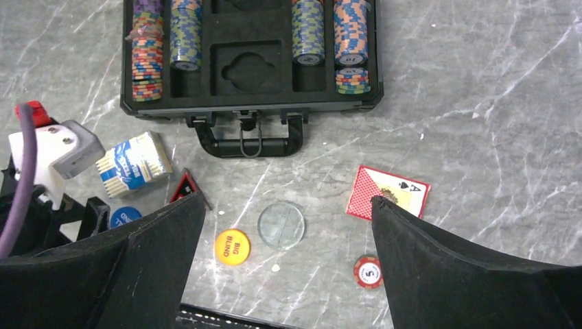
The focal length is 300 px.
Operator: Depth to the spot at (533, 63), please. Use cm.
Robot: 38.8 cm
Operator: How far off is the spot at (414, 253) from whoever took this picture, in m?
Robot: 0.092 m
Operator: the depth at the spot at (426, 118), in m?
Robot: 0.396 m
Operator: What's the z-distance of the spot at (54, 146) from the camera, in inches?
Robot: 9.8 in
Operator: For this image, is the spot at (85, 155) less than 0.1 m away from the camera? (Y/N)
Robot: N
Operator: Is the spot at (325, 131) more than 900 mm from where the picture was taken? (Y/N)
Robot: N
